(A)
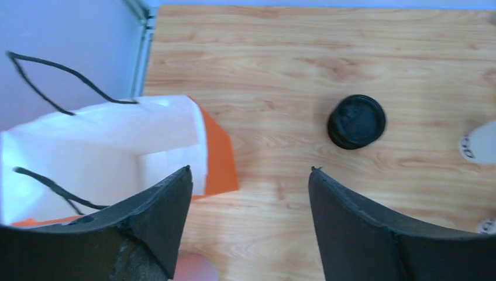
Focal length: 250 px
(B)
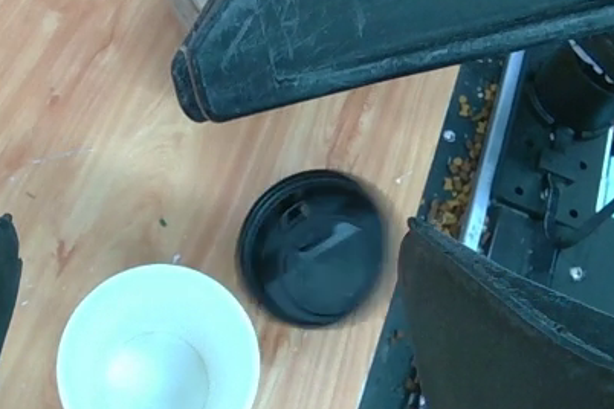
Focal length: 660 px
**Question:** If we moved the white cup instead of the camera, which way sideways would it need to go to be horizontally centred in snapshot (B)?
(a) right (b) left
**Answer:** a

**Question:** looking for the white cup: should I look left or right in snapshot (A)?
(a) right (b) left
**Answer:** a

